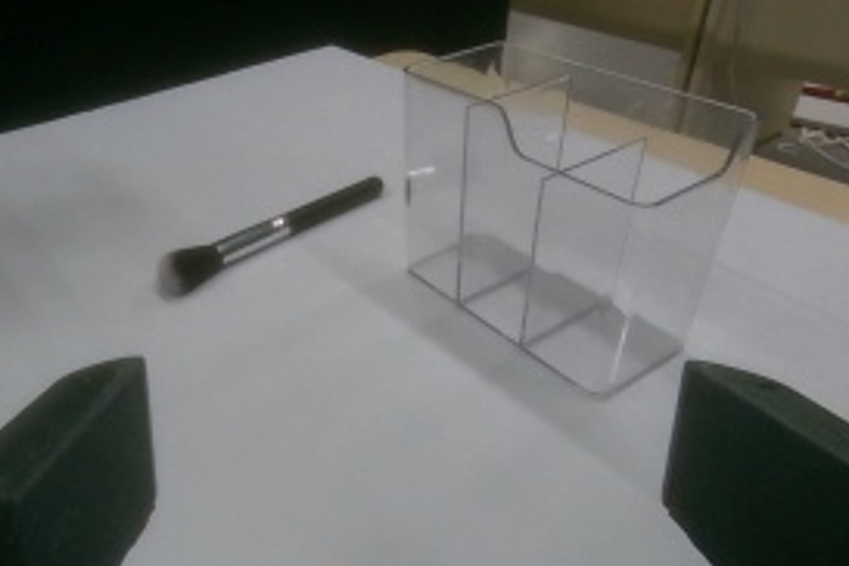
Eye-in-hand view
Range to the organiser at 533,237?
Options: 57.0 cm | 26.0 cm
26.0 cm
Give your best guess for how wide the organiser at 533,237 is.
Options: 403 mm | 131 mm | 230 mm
131 mm
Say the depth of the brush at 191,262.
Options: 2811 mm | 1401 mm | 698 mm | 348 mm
348 mm
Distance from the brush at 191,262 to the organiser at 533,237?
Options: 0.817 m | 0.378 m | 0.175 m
0.175 m
